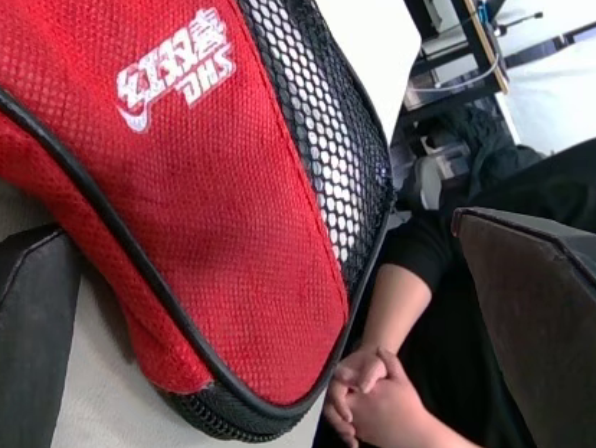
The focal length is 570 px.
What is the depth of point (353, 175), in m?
0.17
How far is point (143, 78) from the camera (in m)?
0.11
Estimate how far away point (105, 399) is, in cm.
11.0
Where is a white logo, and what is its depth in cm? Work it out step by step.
Location: (190, 64)
Edge pixels: (157, 48), (198, 102)
Size in pixels = sqrt((198 - 157)**2 + (102 - 48)**2) = 68 px
Physical size ~ 1.4 cm
Distance = focal length * physical size / size in pixels = 570 * 1.4 / 68 = 11.7 cm
